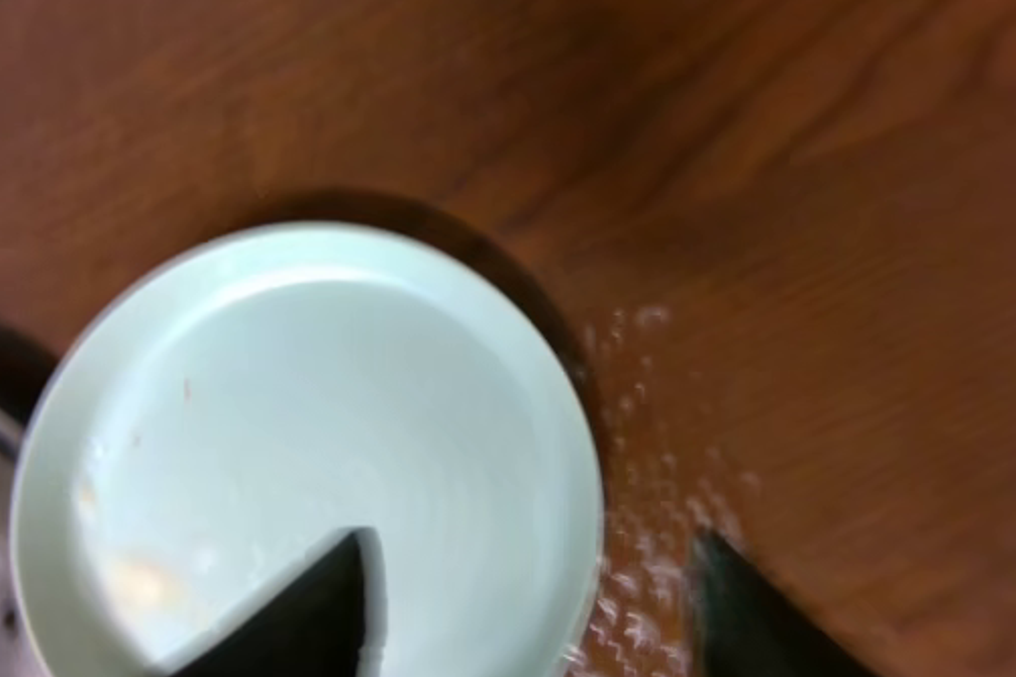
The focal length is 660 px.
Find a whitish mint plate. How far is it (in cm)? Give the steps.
Location: (306, 471)
Edge pixels: (19, 466), (598, 466)
Apparent size = 598 - 19 = 579 px
Real size ~ 21.1 cm
Distance = focal length * real size / apparent size = 660 * 21.1 / 579 = 24.1 cm
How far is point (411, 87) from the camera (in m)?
0.24
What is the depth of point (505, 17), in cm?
23.7
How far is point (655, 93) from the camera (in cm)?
22.9
